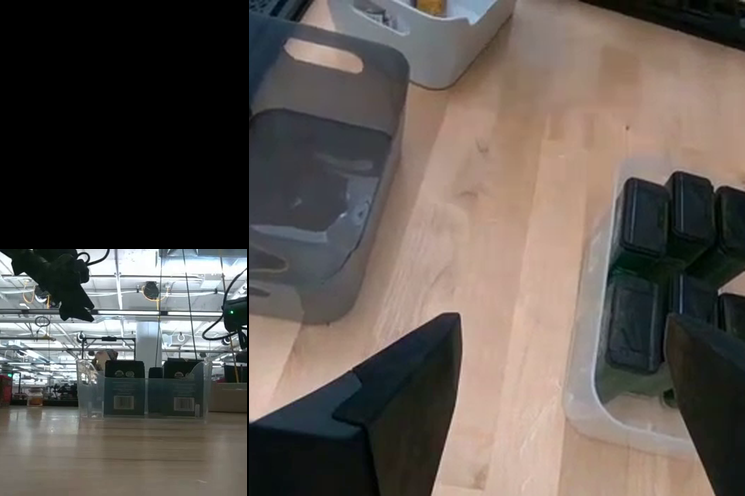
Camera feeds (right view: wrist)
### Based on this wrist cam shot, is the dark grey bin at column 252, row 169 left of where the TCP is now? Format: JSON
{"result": true}

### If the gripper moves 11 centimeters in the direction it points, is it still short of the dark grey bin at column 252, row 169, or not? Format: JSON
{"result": true}

